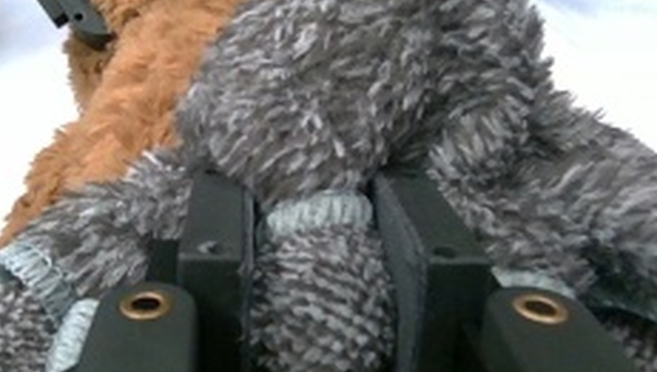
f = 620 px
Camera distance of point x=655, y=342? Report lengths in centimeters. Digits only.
10.0

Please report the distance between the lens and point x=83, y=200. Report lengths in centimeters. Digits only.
10.4

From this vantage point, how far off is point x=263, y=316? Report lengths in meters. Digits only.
0.082

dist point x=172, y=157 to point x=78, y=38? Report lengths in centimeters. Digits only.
11.4

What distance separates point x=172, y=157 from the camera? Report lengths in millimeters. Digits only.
111

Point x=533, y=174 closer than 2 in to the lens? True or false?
False

